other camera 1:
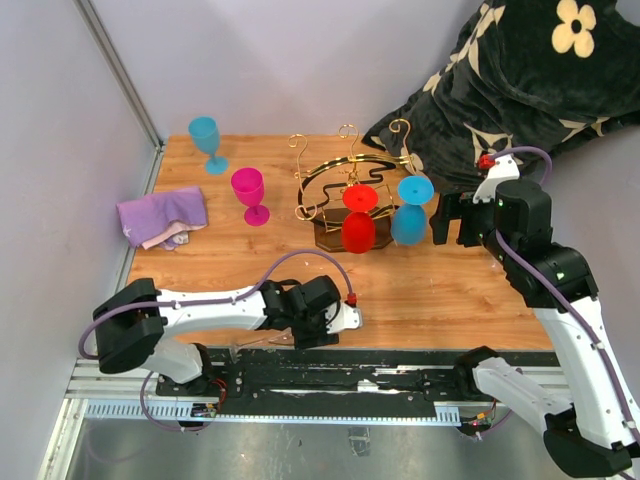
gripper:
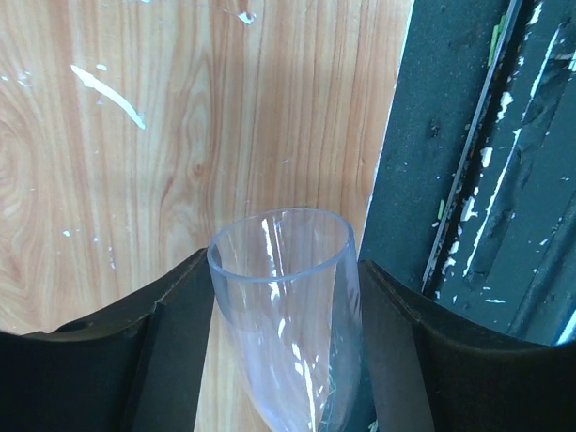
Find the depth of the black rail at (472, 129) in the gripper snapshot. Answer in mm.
The camera sees the black rail at (472, 129) in the gripper snapshot at a depth of 149 mm.
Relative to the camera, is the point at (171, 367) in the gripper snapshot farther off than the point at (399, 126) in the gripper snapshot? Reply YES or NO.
NO
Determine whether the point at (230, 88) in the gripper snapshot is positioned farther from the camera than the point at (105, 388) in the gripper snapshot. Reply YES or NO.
YES
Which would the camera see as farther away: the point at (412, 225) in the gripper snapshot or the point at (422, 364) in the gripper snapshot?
Seen from the camera, of the point at (412, 225) in the gripper snapshot and the point at (422, 364) in the gripper snapshot the further one is the point at (412, 225) in the gripper snapshot.
